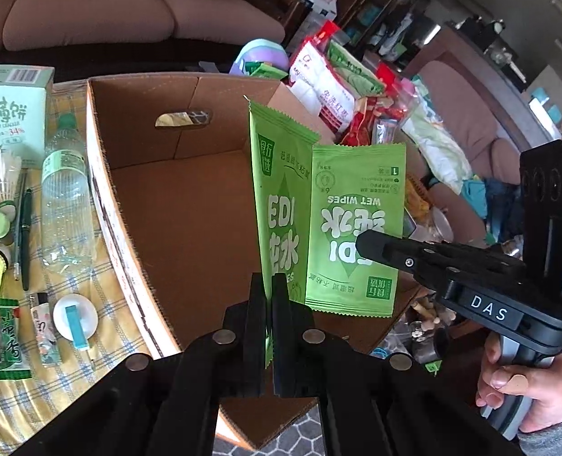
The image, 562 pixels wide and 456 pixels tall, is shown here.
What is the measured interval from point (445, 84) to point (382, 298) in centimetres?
163.1

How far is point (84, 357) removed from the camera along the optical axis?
0.684ft

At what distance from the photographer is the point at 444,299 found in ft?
0.384

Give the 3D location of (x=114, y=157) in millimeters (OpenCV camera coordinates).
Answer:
(-218, -91, 311)

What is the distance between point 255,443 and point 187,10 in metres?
1.216

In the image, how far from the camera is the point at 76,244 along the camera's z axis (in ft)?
0.700

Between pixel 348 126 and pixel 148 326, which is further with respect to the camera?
pixel 348 126

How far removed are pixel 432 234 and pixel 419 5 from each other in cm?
298.0

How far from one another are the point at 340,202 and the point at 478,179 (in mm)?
1530

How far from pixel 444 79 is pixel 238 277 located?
1.612 metres

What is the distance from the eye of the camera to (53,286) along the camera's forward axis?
8.77 inches

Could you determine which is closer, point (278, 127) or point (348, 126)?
point (278, 127)

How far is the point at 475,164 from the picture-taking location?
130.8 cm

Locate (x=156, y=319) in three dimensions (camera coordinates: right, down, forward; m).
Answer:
(-0.076, 0.057, 0.153)

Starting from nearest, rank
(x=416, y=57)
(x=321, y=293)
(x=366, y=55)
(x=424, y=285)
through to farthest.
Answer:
(x=424, y=285)
(x=321, y=293)
(x=366, y=55)
(x=416, y=57)

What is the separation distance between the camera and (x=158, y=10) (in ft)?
2.281

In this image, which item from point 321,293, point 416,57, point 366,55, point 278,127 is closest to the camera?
point 278,127

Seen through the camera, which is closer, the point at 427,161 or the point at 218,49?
the point at 218,49

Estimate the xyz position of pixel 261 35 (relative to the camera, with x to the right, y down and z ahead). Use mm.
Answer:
(-82, -891, 1071)

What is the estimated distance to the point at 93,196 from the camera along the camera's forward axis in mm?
282

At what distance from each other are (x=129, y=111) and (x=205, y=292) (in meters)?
0.233

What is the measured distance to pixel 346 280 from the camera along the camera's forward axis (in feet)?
0.582

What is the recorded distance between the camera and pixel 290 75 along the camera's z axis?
0.548 meters
